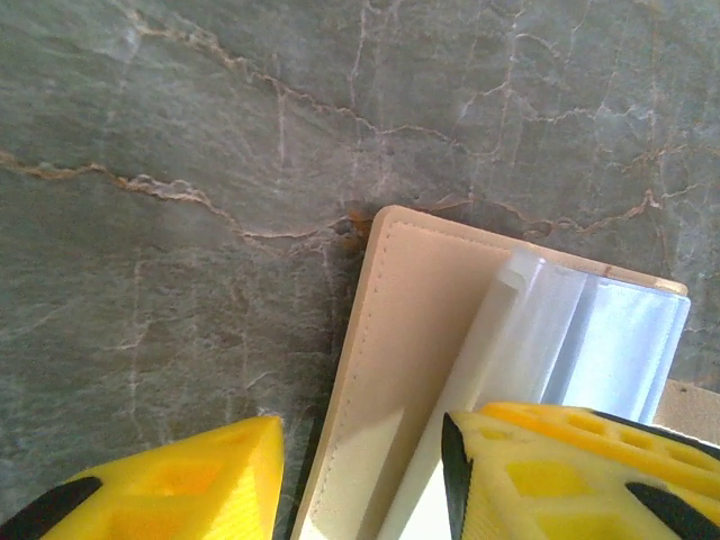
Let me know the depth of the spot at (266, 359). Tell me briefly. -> Roughly 3.9 inches from the viewpoint.
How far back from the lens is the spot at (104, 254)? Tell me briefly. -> Its depth is about 3.1 inches.
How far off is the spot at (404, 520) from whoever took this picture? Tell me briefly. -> Around 4.6 inches.
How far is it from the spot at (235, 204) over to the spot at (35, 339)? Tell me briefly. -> My estimate is 1.7 inches.
